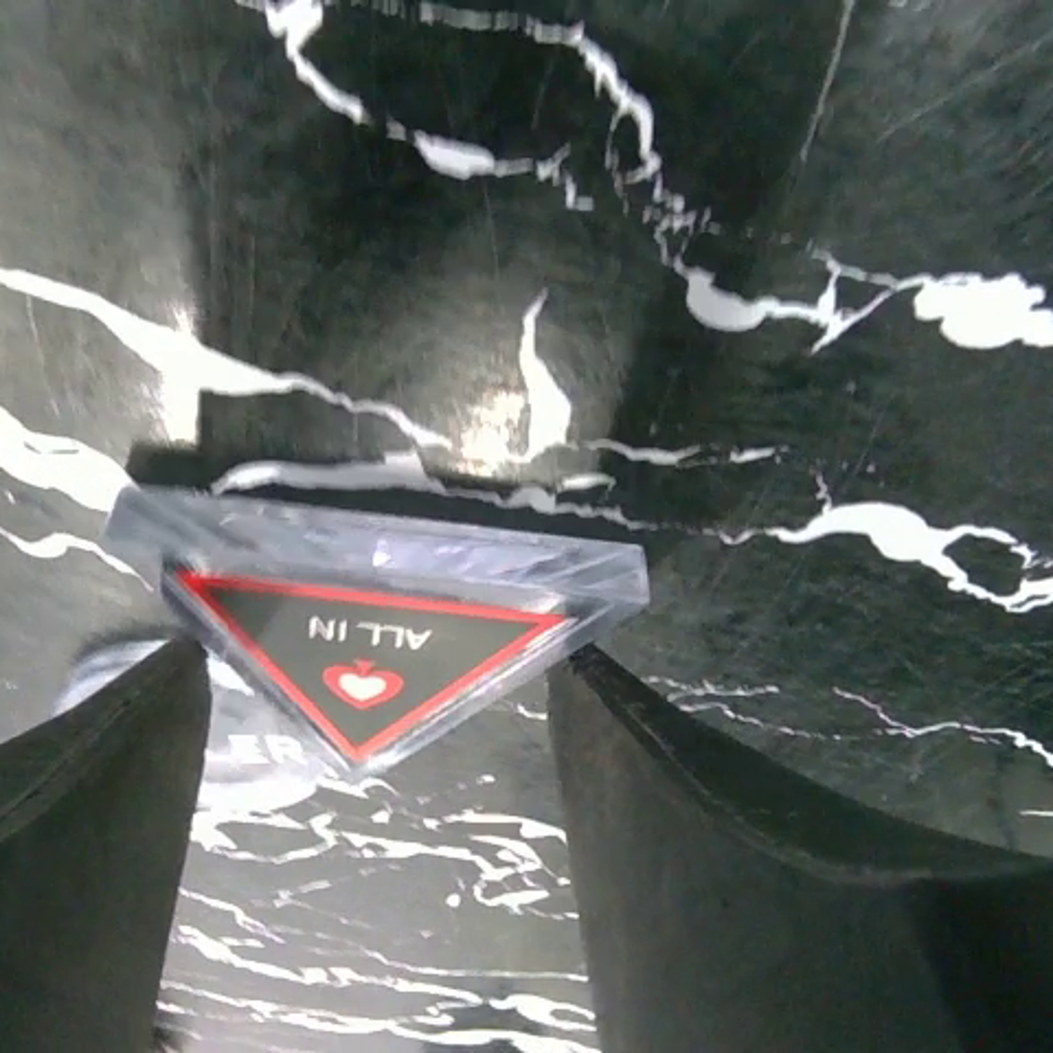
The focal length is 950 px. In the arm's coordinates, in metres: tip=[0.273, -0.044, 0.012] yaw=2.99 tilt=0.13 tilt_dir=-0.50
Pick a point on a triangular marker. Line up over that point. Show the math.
Triangular marker: at (369, 652)
Going straight down, the gripper lands at: (337, 648)
Gap right in the image ≈ 0.006 m
Gap up in the image ≈ 0.007 m
Image right, in the arm's axes = (cos(yaw), sin(yaw)) = (cos(2.99), sin(2.99)) = (-0.989, 0.151)
Image up, in the arm's axes = (-sin(yaw), cos(yaw)) = (-0.151, -0.989)
Move = gap right × image right + gap up × image up = 0.006 × (-0.989, 0.151) + 0.007 × (-0.151, -0.989) = (-0.007, -0.006) m
Goal = tip + move = (0.273, -0.044) + (-0.007, -0.006) = (0.266, -0.050) m
Length of the move = √((-0.007)² + (-0.006)²) = 0.009 m
Already lined up (within 0.02 m)? 0.009 < 0.02, so yes
